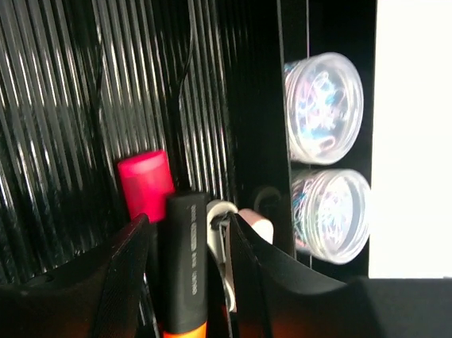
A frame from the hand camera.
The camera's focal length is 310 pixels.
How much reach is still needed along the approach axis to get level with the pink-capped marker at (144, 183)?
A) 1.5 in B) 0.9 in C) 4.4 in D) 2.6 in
B
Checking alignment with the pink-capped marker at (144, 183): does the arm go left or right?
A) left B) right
A
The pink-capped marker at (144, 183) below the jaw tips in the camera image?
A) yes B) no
B
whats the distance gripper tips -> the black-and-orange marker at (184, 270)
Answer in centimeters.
2.2 cm
